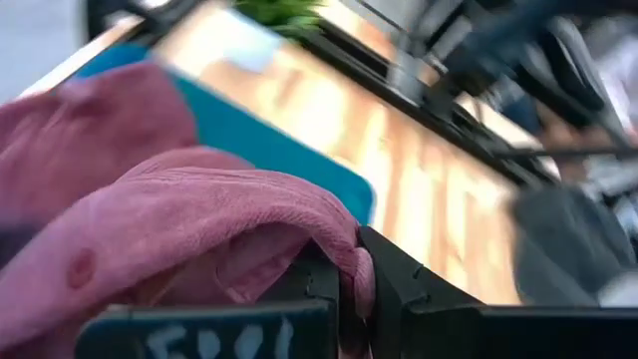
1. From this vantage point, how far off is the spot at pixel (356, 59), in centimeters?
~49.5 cm
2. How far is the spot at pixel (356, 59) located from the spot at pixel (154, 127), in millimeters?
~357 mm
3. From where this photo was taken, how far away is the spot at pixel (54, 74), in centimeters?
~26.9 cm
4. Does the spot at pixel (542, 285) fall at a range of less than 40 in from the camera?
yes
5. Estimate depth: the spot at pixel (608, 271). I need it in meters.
~0.436 m
